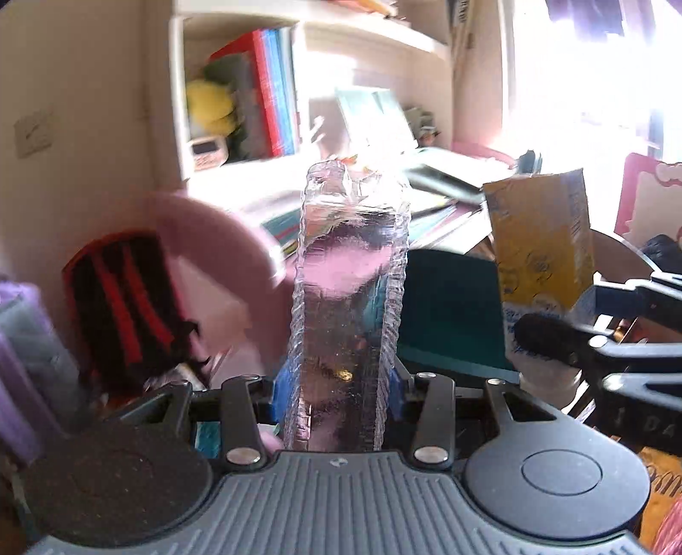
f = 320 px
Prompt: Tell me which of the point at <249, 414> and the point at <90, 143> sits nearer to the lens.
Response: The point at <249, 414>

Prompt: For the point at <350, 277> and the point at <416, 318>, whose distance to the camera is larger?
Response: The point at <416, 318>

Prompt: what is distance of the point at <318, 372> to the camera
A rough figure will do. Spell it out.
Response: One hundred seven millimetres

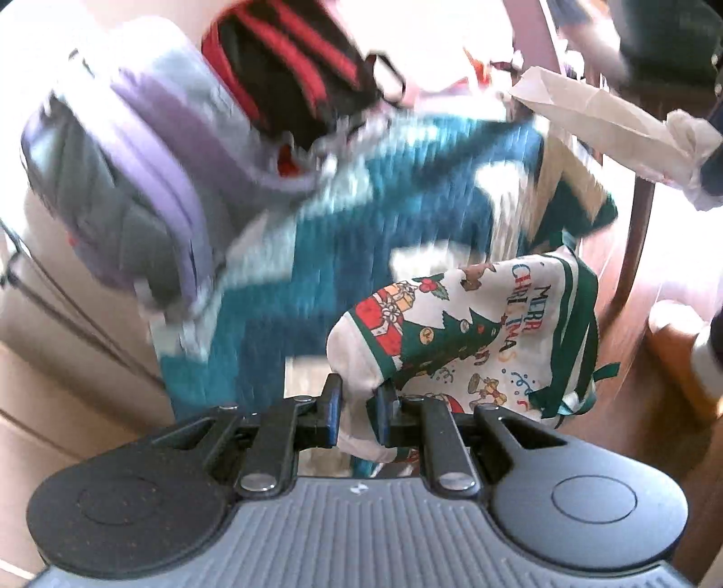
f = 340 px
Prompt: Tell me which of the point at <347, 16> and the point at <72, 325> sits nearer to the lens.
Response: The point at <72, 325>

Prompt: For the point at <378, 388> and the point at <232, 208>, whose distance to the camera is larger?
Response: The point at <232, 208>

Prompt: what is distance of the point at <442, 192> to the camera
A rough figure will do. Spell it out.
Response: Three hundred sixty-two millimetres

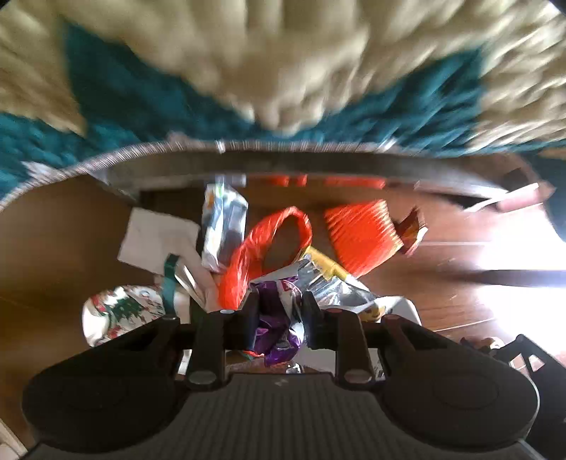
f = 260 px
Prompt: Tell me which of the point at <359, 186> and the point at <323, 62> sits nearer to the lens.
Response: The point at <323, 62>

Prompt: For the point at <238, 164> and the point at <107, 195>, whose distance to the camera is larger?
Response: The point at <107, 195>

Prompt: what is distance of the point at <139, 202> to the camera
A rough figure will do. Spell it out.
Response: Three hundred forty-six millimetres

